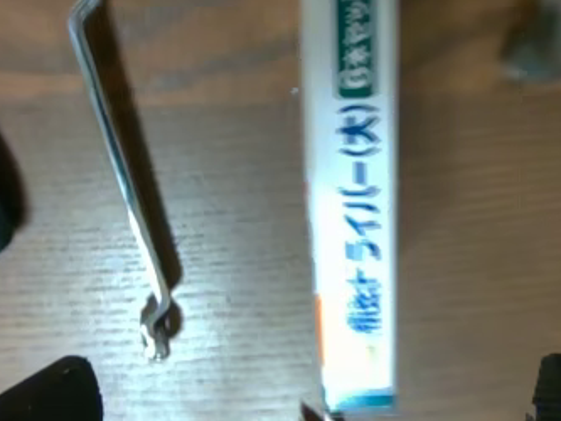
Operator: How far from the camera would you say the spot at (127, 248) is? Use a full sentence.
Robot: The z-distance from the camera to the spot at (127, 248) is 228 mm.
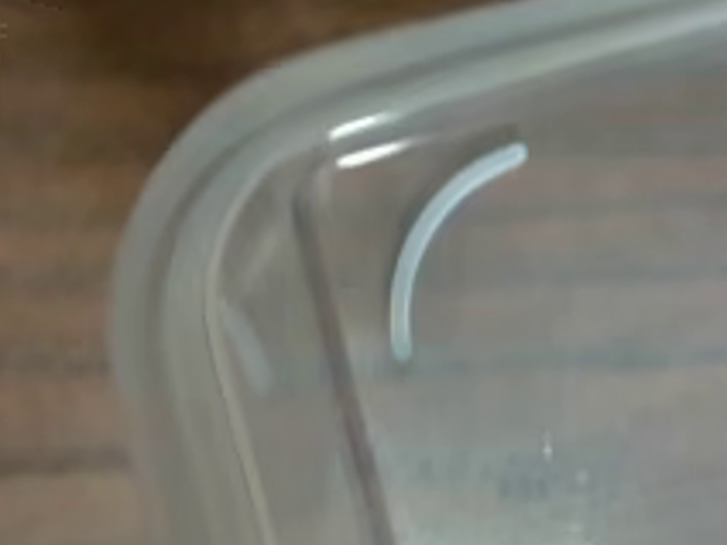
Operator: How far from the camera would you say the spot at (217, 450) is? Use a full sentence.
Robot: The z-distance from the camera to the spot at (217, 450) is 184 mm.
